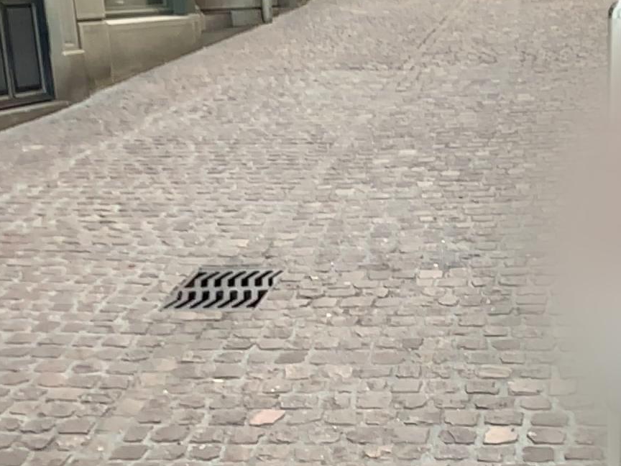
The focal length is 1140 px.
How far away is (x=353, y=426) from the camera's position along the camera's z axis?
3103mm

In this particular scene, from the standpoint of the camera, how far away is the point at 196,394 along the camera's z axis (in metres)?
3.41

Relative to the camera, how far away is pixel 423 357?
139 inches

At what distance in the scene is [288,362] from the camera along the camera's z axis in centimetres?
358

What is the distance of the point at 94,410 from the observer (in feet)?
11.0

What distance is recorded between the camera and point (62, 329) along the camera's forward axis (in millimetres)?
4011
